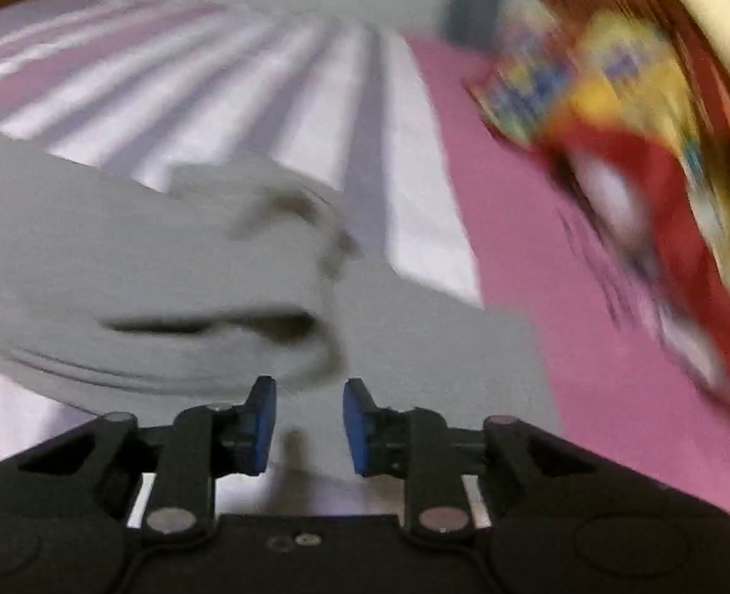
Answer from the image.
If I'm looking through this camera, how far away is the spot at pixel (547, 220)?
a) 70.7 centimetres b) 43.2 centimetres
b
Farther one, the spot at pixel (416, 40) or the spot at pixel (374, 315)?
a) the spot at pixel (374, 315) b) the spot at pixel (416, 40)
b
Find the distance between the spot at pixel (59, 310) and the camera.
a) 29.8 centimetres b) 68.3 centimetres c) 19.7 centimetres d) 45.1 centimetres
c
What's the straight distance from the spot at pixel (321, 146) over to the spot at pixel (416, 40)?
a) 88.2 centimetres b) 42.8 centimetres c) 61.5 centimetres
a
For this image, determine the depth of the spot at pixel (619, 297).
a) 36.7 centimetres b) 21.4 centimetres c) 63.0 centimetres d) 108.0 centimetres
a
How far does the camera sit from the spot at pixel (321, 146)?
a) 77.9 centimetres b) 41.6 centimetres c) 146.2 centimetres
b
